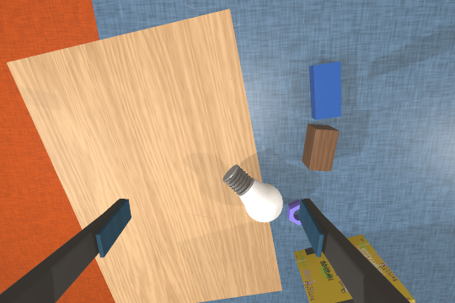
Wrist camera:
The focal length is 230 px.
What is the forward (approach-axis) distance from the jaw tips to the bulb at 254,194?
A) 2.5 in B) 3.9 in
B

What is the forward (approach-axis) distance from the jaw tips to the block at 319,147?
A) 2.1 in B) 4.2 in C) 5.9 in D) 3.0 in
B

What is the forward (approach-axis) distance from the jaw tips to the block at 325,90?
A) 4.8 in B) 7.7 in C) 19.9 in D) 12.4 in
A

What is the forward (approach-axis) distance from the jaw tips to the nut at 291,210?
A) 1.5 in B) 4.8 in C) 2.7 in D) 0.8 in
B

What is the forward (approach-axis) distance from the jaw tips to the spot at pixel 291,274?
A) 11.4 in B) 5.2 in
B

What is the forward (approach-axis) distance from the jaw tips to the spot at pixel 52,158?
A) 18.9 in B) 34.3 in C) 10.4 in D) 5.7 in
D

